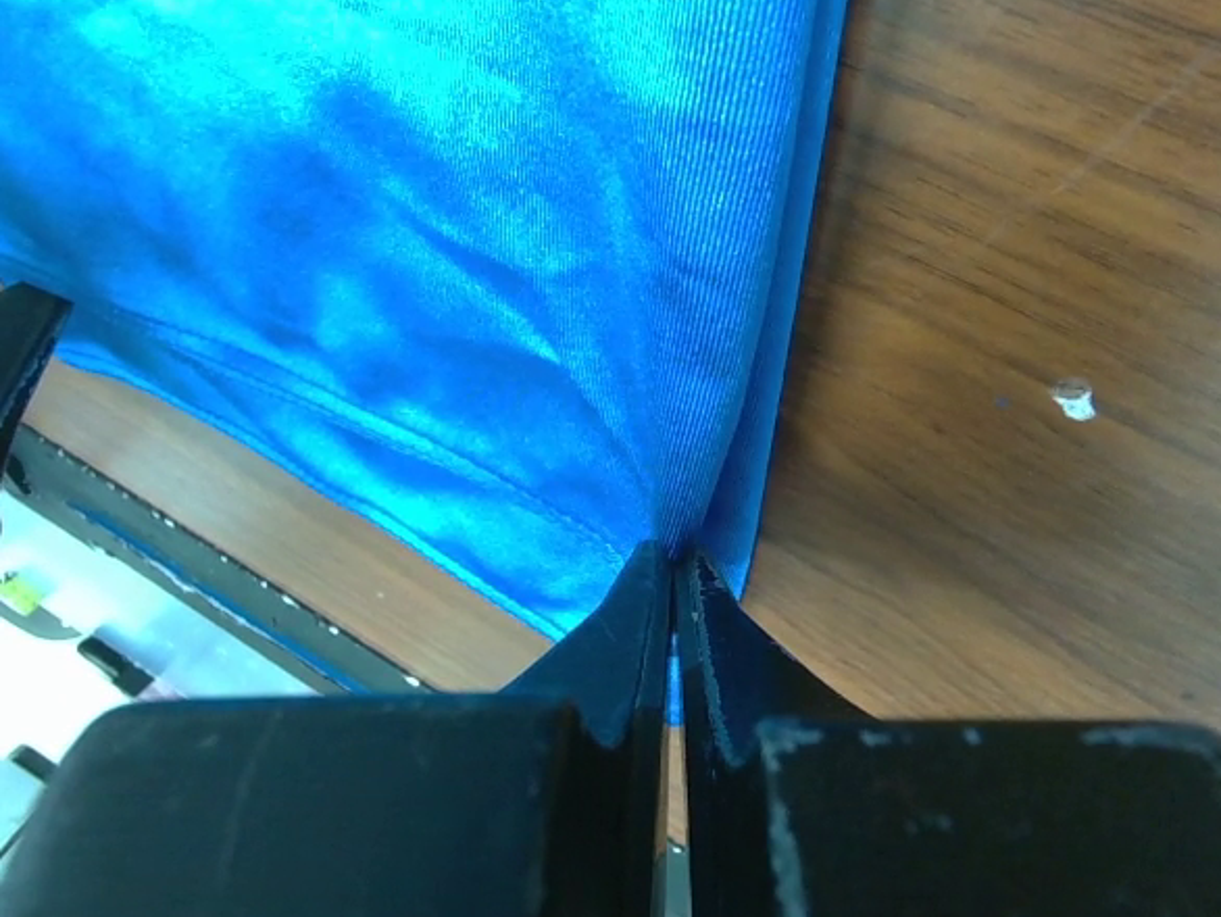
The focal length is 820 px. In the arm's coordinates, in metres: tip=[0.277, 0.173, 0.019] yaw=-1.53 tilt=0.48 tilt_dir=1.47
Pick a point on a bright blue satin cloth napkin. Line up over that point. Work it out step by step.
Bright blue satin cloth napkin: at (446, 219)
Where the gripper would land: (702, 514)
Gap right in the image ≈ -0.047 m
Gap up in the image ≈ 0.051 m
Image right, in the arm's axes = (cos(yaw), sin(yaw)) = (cos(-1.53), sin(-1.53)) = (0.041, -0.999)
Image up, in the arm's axes = (-sin(yaw), cos(yaw)) = (0.999, 0.041)
Move = gap right × image right + gap up × image up = -0.047 × (0.041, -0.999) + 0.051 × (0.999, 0.041) = (0.049, 0.049) m
Target = tip + move = (0.277, 0.173) + (0.049, 0.049) = (0.326, 0.222) m
Distance to move = √(0.049² + 0.049²) = 0.069 m
Lined up before the move (within 0.02 m)? 0.069 ≥ 0.02, so no
